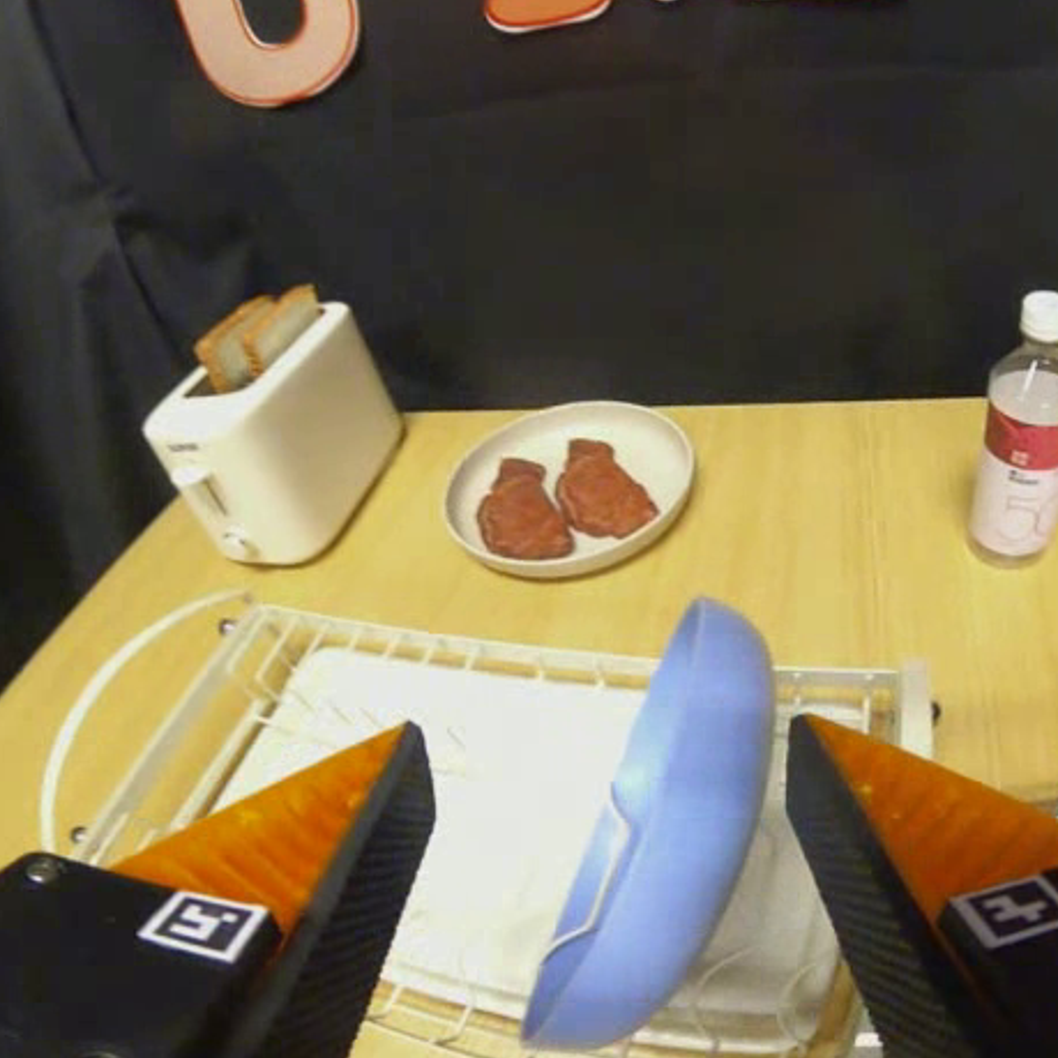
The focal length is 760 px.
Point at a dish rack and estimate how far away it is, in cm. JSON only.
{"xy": [314, 678], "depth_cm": 43.6}
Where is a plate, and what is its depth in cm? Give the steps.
Position in the image: (602, 420)
Edges: (445, 521), (694, 459)
Size in pixels = √((694 − 445)² + (521 − 459)²) = 257 px
True size ≈ 19.1 cm
Depth = focal length × true size ÷ size in pixels = 760 × 19.1 ÷ 257 = 56.5 cm
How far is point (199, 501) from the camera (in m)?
0.501
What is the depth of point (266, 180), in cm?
74.6
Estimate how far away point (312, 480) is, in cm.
54.1
